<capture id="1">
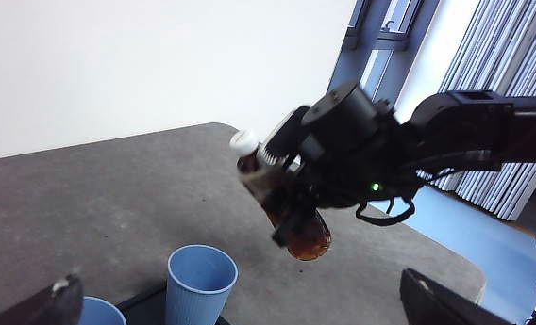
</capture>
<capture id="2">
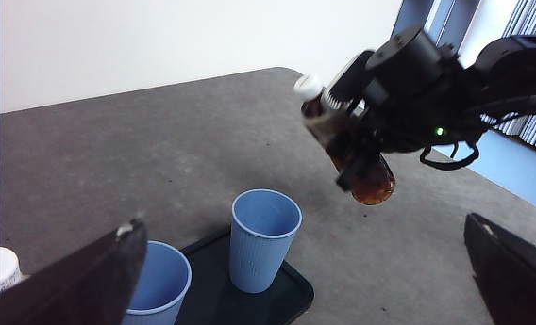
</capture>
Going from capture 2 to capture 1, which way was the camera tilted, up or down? Up
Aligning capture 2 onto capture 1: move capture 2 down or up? Down
